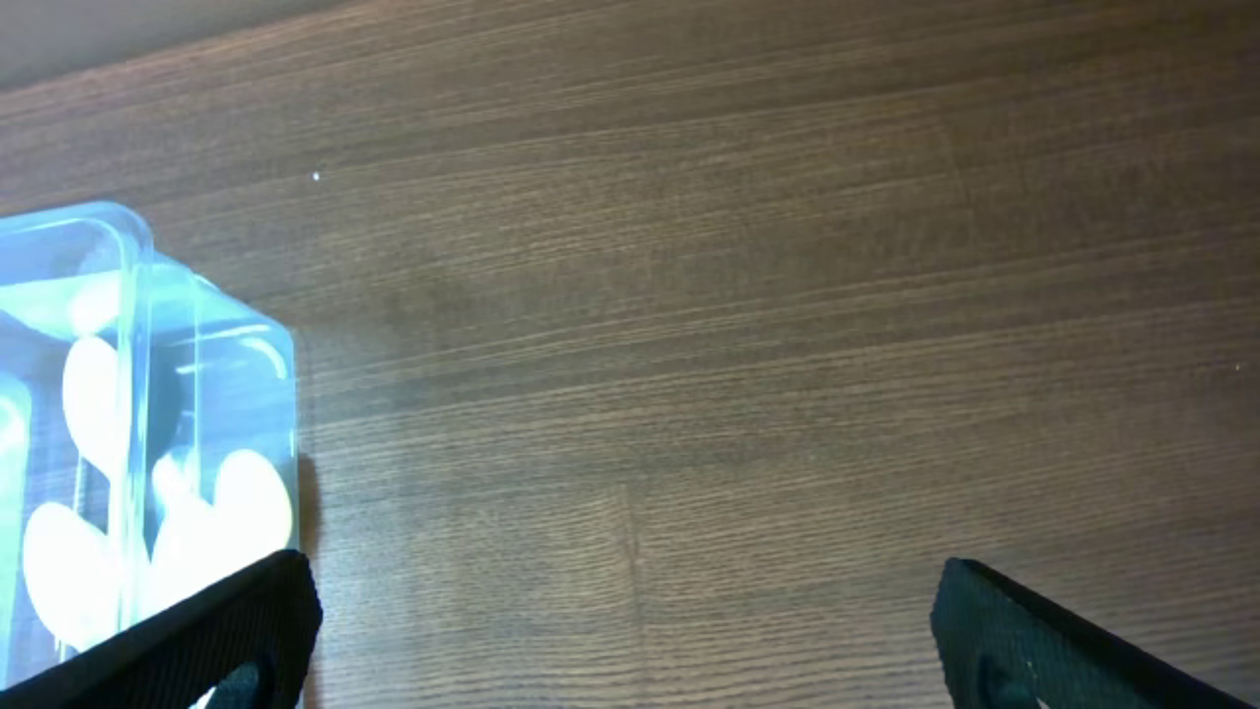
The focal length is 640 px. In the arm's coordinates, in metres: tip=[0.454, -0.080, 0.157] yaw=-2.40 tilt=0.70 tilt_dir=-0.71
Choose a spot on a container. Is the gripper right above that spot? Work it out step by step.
Container: at (146, 365)
Spot straight below the gripper: (664, 549)
Error right in the image ~ -0.162 m
Error up in the image ~ 0.057 m
Image right, in the arm's axes = (cos(yaw), sin(yaw)) = (cos(-2.40), sin(-2.40)) = (-0.737, -0.675)
Image up, in the arm's axes = (-sin(yaw), cos(yaw)) = (0.675, -0.737)
Move = error right * image right + error up * image up = -0.162 * (-0.737, -0.675) + 0.057 * (0.675, -0.737) = (0.158, 0.067) m
Goal = tip + move = (0.454, -0.080) + (0.158, 0.067) = (0.612, -0.013) m
Length of the move = sqrt(0.158**2 + 0.067**2) = 0.172 m
Lined up (within 0.02 m)? 0.172 >= 0.02, so no
